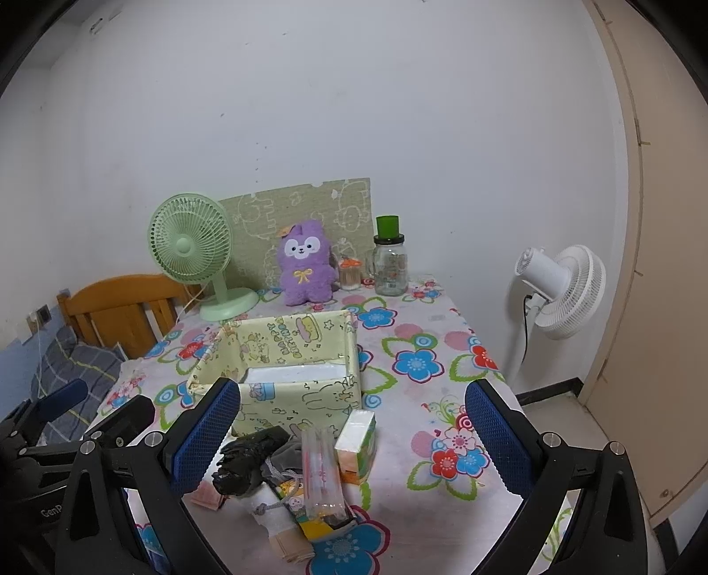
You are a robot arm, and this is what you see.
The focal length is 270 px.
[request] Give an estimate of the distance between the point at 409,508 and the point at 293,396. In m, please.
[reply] 0.167
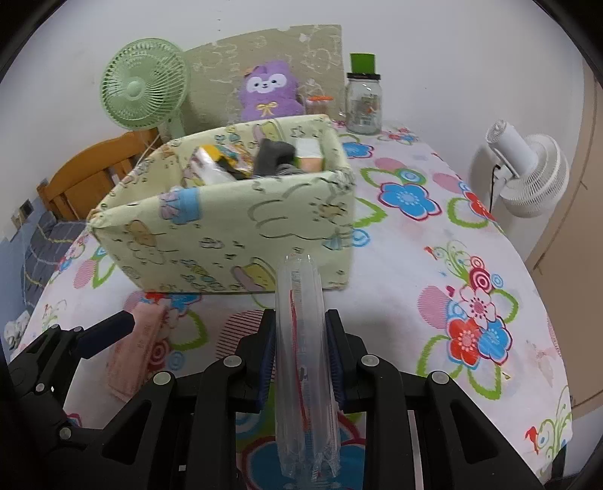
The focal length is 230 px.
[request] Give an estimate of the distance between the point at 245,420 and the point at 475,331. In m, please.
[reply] 0.177
